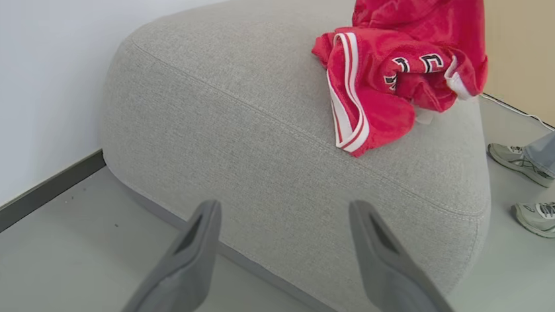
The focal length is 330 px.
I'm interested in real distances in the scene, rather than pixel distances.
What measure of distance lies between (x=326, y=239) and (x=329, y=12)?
16.33 inches

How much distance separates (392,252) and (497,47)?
1.790m

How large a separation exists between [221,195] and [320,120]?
6.06 inches

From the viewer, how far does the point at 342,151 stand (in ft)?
1.131

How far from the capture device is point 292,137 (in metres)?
0.353

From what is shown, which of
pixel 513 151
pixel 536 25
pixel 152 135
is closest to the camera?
pixel 152 135

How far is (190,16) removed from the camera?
1.499ft

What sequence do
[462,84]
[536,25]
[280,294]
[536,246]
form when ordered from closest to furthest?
[462,84] < [280,294] < [536,246] < [536,25]

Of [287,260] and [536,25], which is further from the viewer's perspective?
[536,25]

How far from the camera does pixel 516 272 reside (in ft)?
2.387

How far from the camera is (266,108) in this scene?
36.2cm

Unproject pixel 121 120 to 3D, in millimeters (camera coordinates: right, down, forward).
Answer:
(-200, -46, 424)

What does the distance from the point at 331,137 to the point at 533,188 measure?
1.110 meters

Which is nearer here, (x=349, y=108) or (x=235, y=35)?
(x=349, y=108)

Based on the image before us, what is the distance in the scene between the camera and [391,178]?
1.108ft

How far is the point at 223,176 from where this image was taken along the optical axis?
1.281 feet

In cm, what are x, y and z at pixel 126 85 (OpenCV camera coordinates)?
(-18.5, -8.7, 40.5)

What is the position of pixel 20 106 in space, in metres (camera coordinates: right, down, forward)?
(-0.342, -0.066, 0.435)

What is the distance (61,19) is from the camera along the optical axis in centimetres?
42.3

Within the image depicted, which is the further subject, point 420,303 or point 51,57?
point 51,57

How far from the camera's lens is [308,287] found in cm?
42.8

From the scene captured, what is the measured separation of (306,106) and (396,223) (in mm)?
162

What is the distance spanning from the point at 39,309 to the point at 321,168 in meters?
0.424
